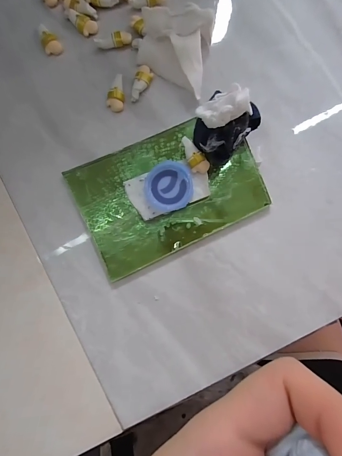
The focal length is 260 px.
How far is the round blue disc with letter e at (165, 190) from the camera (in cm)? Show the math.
Edges: (168, 160), (168, 212)
True size ≈ 2.9 cm
Size in pixels = 212 - 160 = 52 px
Depth = focal length * true size / size in pixels = 260 * 2.9 / 52 = 14.5 cm
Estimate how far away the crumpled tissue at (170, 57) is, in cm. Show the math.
Edges: (212, 9), (196, 99)
True size ≈ 5.2 cm
Size in pixels = sqrt((212 - 196)^2 + (99 - 9)^2) = 91 px
Depth = focal length * true size / size in pixels = 260 * 5.2 / 91 = 14.9 cm
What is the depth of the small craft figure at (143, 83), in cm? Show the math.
Edges: (148, 66), (132, 102)
True size ≈ 2.3 cm
Size in pixels = sqrt((148 - 132)^2 + (102 - 66)^2) = 39 px
Depth = focal length * true size / size in pixels = 260 * 2.3 / 39 = 15.3 cm
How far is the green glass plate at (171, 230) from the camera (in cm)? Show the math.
Edges: (87, 228), (253, 154)
True size ≈ 10.5 cm
Size in pixels = sqrt((253 - 87)^2 + (228 - 154)^2) = 182 px
Depth = focal length * true size / size in pixels = 260 * 10.5 / 182 = 15.0 cm
